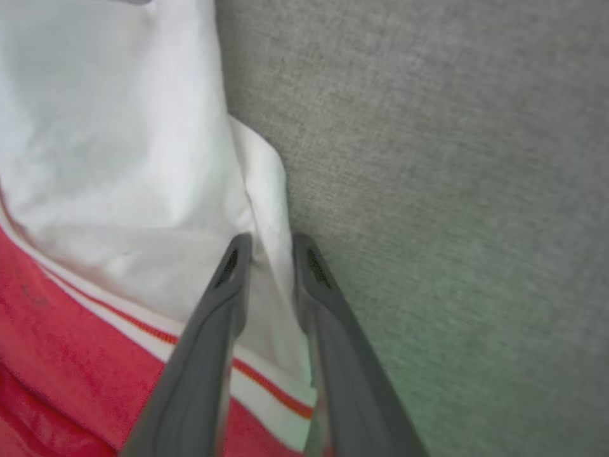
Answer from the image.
The estimated depth of the surface at column 527, row 154 from the camera is nine centimetres.
The camera is separated from the surface at column 81, row 129 by eight centimetres.
In camera coordinates, the surface at column 573, row 270 has a depth of nine centimetres.
Going straight from the surface at column 466, row 168 to the surface at column 573, row 270 covers four centimetres.
